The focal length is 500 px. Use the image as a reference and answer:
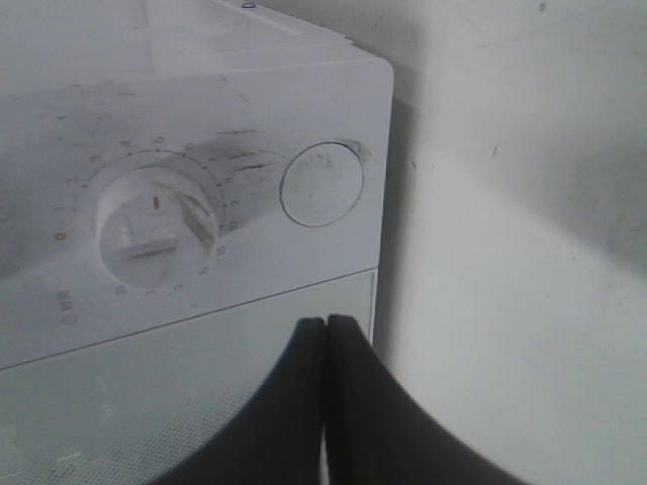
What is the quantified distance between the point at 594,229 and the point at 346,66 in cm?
9.7

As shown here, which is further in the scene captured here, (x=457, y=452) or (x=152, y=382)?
(x=152, y=382)

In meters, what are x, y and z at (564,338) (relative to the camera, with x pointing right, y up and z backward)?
(0.075, -0.036, -0.159)

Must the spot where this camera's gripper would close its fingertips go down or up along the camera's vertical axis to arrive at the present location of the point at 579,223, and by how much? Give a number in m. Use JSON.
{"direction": "up", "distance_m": 0.031}

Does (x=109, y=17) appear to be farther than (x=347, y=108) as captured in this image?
Yes

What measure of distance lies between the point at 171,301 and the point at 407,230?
109 mm

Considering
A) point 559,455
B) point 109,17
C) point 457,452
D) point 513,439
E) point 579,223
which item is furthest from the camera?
point 109,17

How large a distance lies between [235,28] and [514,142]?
0.147 m

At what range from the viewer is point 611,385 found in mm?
146

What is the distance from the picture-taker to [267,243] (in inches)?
7.79

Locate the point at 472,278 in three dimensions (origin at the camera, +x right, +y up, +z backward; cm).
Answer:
(5.7, -2.1, -19.6)

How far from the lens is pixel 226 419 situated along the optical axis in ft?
0.760

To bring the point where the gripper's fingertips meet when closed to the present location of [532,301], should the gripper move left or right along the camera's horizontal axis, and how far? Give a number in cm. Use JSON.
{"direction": "right", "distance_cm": 6.9}

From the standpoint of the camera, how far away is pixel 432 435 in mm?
71

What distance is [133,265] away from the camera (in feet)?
0.527

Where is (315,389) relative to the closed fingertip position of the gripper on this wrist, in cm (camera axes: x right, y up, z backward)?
(-0.2, 0.3, 3.5)

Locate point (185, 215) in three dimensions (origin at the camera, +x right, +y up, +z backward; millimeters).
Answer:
(-44, 2, -161)

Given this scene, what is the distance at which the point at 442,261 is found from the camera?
21.3 cm

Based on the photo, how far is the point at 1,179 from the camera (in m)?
0.150

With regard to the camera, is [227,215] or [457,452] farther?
[227,215]

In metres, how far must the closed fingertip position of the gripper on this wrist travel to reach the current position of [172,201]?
0.071

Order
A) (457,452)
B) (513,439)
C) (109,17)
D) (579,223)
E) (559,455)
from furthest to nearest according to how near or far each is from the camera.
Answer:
(109,17)
(513,439)
(559,455)
(579,223)
(457,452)

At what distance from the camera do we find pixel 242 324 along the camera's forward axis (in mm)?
211

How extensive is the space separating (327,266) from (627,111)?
0.410 ft

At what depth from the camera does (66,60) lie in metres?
0.174

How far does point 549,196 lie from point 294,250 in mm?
97

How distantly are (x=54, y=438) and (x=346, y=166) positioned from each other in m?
0.155
